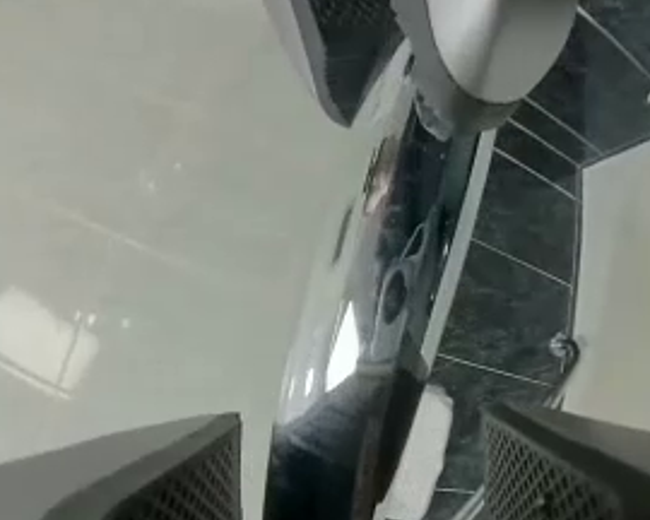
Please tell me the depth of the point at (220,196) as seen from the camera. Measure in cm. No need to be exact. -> Roughly 56 cm.
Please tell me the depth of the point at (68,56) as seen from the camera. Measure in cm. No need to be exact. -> Roughly 51 cm.
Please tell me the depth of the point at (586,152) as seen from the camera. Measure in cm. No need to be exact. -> Roughly 76 cm.
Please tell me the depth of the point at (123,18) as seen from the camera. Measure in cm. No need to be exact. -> Roughly 55 cm.
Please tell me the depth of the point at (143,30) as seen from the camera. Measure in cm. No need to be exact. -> Roughly 56 cm.
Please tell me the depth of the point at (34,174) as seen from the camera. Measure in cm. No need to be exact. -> Roughly 48 cm.
